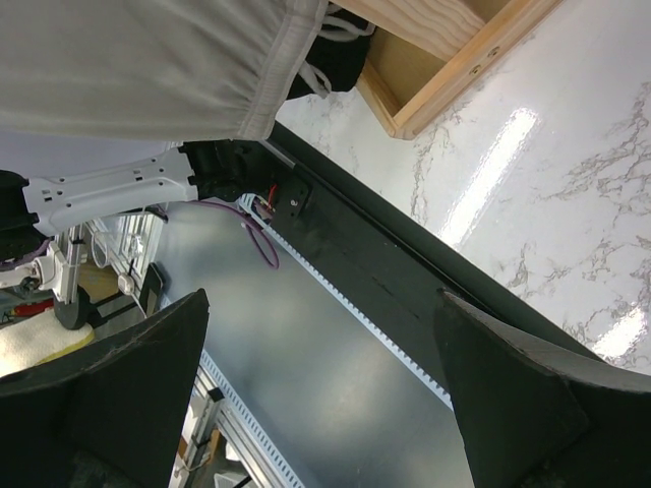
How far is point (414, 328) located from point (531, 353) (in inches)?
17.29

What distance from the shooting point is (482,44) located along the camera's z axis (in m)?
0.373

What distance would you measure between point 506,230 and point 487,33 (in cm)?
19.7

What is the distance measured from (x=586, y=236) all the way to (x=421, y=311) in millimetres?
201

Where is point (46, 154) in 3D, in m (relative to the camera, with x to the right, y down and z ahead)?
(-0.488, -0.160, 0.691)

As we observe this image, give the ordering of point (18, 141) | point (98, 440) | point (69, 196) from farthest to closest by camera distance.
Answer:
point (18, 141) > point (69, 196) > point (98, 440)

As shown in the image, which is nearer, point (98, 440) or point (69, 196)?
point (98, 440)

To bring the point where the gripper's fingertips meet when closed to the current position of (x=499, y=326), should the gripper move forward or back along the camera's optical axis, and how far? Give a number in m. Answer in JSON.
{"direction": "back", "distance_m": 0.043}

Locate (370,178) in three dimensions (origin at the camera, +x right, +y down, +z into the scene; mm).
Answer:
(63, -89, 534)

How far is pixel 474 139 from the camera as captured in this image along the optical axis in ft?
1.438

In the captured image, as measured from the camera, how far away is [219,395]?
821 mm

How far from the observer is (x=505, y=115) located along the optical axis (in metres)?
0.415

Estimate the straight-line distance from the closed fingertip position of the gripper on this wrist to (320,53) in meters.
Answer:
0.345

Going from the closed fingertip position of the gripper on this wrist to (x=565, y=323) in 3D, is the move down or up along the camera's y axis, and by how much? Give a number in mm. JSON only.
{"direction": "down", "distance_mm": 60}

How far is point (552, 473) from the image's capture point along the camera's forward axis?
73 millimetres

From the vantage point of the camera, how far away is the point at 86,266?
1376mm

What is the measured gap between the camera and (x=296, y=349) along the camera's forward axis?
0.664 m

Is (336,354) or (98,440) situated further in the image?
(336,354)

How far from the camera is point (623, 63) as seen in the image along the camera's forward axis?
34.7cm

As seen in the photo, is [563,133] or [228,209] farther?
[228,209]

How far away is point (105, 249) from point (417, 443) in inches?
38.59

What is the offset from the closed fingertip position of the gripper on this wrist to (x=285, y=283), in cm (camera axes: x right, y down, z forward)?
(-6.2, 4.3, 51.3)

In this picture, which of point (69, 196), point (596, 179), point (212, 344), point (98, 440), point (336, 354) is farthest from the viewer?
point (212, 344)

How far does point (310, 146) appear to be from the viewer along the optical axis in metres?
0.601

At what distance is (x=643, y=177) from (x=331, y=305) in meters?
0.401

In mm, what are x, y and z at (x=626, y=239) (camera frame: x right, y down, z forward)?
(277, -5, 360)

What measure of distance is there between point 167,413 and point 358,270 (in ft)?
1.501
